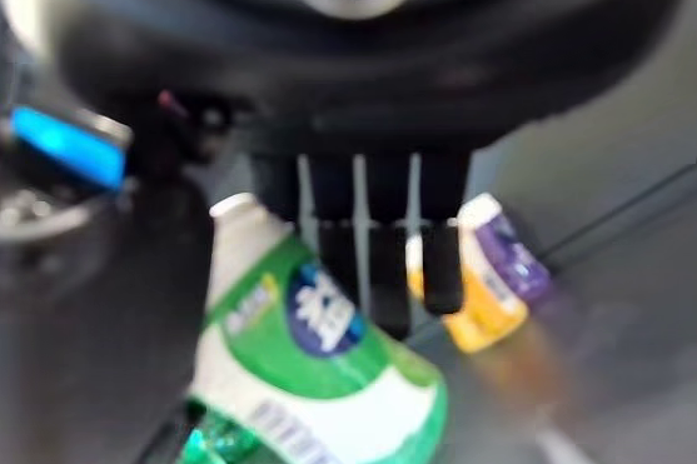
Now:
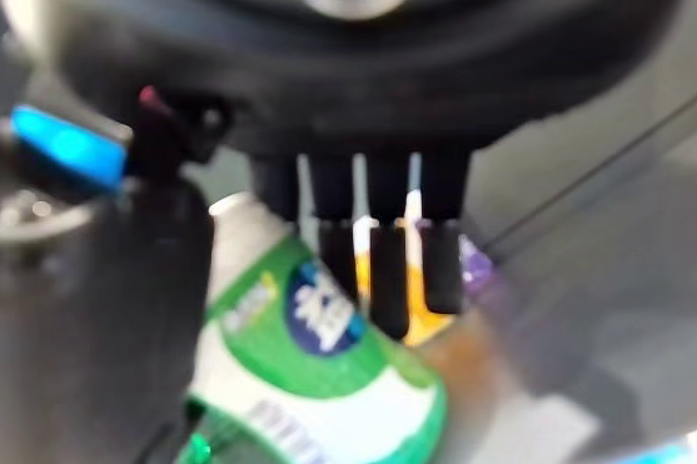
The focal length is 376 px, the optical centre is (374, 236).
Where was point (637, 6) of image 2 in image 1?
on the gripper
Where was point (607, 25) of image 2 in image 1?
on the gripper
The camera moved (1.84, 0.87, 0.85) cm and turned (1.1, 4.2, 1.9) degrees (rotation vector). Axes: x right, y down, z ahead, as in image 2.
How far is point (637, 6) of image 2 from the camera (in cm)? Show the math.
In image 1: it moves with the camera, so can't triangulate
Depth: about 4.7 cm
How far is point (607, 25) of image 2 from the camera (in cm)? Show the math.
In image 1: it moves with the camera, so can't triangulate
Depth: about 4.8 cm
